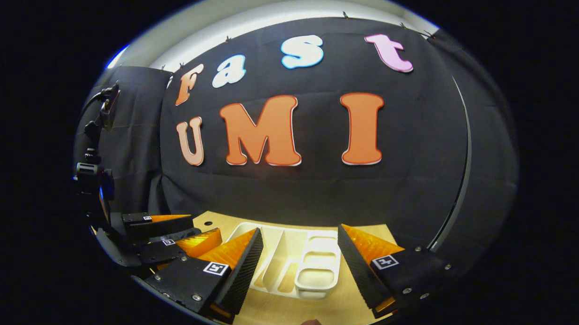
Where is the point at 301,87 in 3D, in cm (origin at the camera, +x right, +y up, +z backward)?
(4.2, 32.2, -50.8)

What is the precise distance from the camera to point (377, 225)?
1.959 feet

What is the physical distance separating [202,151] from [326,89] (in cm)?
70.0

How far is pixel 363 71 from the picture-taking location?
420 millimetres

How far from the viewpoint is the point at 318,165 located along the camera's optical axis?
22.64 inches

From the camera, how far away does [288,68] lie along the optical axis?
0.503 metres

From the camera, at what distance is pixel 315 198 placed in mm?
627

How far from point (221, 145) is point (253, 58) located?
506 mm

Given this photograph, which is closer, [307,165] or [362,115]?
[362,115]

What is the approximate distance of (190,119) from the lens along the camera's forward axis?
2.363 feet

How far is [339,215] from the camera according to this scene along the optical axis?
0.627 meters

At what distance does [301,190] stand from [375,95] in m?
0.530

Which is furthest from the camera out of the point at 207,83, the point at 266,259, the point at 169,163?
the point at 169,163

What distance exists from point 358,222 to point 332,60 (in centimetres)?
81.2

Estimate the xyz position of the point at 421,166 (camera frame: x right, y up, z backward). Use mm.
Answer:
(545, -16, -453)

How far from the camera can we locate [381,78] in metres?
0.407

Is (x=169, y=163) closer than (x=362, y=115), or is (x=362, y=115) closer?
(x=362, y=115)

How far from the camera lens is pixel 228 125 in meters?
0.633

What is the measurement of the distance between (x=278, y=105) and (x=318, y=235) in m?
0.531

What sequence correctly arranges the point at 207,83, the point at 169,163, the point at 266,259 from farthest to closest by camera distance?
the point at 169,163
the point at 207,83
the point at 266,259

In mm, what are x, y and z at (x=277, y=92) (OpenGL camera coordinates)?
(-51, 313, -540)

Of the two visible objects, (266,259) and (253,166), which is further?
(253,166)

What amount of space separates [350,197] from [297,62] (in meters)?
0.677
